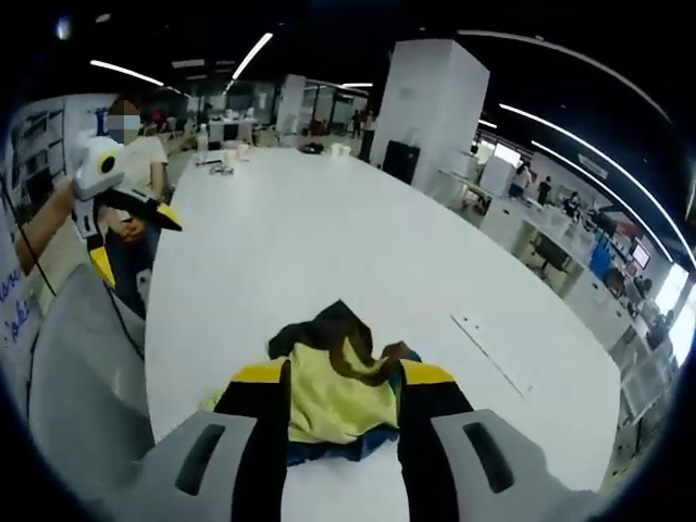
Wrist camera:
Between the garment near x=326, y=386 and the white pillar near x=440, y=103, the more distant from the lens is the white pillar.
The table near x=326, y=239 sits 2.0 ft from the camera.
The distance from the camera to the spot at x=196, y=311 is 1.1 ft.
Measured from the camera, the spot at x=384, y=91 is 8.8 ft away.
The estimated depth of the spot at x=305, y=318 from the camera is 1.3 ft.
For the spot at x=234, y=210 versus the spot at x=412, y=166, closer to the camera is the spot at x=234, y=210.
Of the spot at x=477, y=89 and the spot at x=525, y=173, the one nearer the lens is the spot at x=477, y=89.
